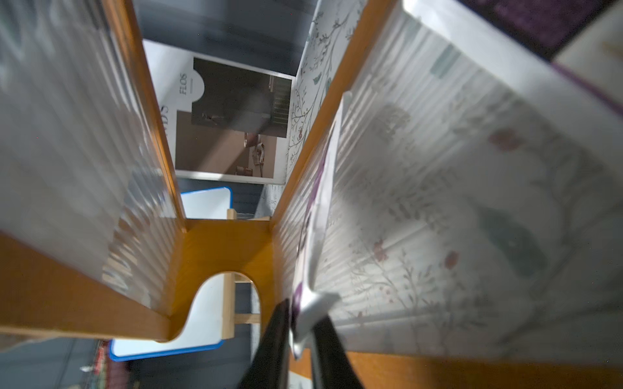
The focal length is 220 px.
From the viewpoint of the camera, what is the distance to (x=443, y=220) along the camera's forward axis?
101 millimetres

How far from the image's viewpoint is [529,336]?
7.0cm

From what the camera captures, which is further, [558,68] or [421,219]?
[421,219]

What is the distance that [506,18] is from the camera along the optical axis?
0.082 m

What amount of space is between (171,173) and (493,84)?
0.802 ft

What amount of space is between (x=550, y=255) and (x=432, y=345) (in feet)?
0.202

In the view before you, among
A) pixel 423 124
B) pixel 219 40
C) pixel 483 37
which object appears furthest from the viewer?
pixel 219 40

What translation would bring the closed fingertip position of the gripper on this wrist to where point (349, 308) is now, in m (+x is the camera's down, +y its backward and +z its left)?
(0.034, -0.072, -0.035)

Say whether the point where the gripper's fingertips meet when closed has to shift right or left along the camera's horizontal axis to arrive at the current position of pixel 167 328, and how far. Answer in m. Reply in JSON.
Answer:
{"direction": "left", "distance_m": 0.160}

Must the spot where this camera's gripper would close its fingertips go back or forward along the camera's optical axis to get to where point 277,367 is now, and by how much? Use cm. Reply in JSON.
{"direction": "back", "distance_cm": 3.3}

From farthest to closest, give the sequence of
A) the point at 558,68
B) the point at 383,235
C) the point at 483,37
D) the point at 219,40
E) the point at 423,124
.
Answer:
1. the point at 219,40
2. the point at 383,235
3. the point at 423,124
4. the point at 483,37
5. the point at 558,68

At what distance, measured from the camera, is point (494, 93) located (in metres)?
0.085

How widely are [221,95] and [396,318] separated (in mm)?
334

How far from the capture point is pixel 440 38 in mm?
108

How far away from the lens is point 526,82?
2.97 inches

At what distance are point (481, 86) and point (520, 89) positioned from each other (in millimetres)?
15

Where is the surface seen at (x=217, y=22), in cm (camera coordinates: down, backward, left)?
(-24.2, -33.5, 13.1)

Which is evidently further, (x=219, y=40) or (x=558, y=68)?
(x=219, y=40)

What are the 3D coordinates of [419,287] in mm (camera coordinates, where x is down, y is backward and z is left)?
(46, -110, -59)

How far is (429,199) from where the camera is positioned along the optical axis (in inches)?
4.30

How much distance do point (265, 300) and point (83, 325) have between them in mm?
217

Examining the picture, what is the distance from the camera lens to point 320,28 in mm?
273

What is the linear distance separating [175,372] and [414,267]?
72.0 centimetres

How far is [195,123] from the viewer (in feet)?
1.064

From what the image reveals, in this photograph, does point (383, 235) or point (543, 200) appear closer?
point (543, 200)

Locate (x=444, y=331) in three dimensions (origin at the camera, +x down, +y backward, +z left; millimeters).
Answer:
(59, -97, -63)

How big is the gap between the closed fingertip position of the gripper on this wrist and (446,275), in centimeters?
6.6
